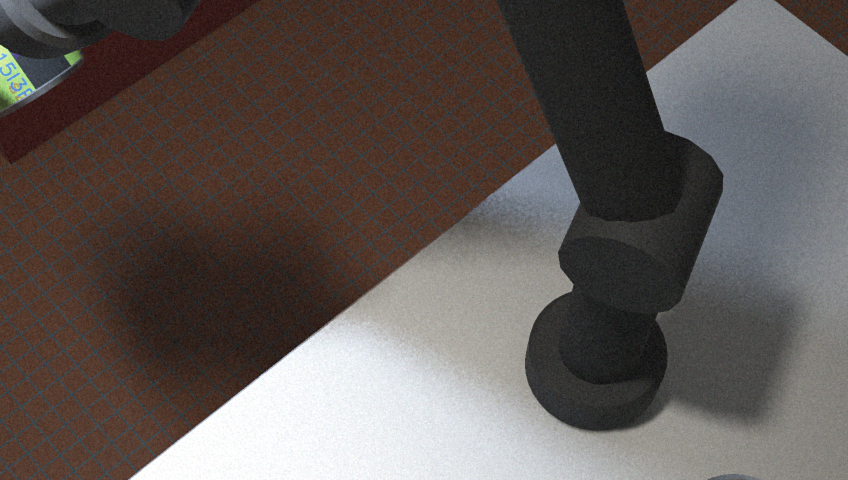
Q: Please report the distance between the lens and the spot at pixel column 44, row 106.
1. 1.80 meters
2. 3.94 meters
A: 1. 1.80 meters
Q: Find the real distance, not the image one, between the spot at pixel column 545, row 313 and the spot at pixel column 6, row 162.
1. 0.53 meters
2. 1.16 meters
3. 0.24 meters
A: 2. 1.16 meters
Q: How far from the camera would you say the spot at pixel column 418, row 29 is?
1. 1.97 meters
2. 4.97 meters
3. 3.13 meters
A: 1. 1.97 meters
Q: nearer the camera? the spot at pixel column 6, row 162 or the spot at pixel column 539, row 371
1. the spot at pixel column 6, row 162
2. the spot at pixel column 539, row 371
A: 2. the spot at pixel column 539, row 371
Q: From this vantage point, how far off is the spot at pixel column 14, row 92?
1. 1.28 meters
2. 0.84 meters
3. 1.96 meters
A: 2. 0.84 meters
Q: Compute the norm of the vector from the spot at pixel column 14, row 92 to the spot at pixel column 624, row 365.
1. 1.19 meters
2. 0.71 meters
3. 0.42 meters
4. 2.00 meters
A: 3. 0.42 meters
